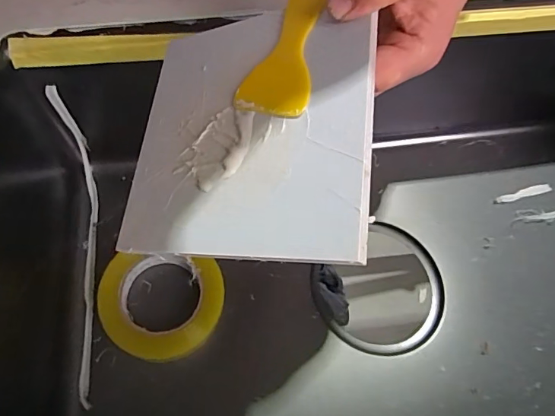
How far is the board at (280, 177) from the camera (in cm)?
25.8
